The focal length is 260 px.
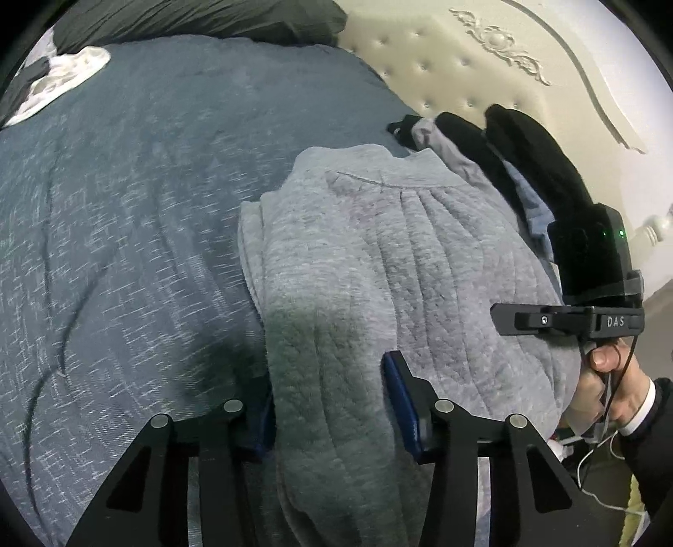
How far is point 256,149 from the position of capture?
252 mm

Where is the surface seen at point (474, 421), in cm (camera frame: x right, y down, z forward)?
(4.1, 4.0, 6.2)

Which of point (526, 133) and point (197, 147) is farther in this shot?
point (526, 133)

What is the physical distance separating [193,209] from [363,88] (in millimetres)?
629

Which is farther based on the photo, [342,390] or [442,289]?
[442,289]

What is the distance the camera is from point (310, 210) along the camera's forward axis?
0.431 ft

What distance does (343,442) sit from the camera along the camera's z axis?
83 millimetres

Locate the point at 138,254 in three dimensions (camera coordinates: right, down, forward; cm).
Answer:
(-14.1, -2.2, 14.1)

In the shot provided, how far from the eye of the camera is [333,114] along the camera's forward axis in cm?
39.4

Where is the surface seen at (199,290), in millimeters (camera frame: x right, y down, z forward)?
(-95, 3, 159)

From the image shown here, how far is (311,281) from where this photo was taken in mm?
109

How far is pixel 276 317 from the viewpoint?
0.327 ft

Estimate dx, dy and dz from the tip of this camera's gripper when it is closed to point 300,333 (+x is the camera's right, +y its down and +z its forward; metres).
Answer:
(-0.014, -0.017, -0.033)

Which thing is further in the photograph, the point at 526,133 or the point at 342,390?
the point at 526,133

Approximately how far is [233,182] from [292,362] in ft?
0.636

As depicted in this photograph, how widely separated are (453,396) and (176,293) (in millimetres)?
180

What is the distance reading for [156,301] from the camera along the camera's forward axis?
0.138 m

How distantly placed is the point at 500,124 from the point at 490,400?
16.18 inches

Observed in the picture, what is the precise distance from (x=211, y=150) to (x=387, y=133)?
37.6 centimetres

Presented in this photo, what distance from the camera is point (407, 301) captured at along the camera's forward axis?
130 millimetres

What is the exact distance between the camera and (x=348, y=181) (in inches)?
6.06

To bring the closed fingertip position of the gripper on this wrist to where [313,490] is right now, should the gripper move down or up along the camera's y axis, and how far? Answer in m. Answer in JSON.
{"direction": "down", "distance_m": 0.039}

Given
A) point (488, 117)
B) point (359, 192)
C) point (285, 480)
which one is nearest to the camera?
point (285, 480)

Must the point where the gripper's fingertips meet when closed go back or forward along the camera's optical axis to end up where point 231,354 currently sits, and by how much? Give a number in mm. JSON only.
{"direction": "forward", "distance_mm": 22}

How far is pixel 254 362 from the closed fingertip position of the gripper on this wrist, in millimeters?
62

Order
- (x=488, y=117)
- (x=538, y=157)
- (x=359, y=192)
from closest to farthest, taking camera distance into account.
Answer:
(x=359, y=192), (x=538, y=157), (x=488, y=117)

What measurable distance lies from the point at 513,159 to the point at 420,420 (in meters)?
0.423
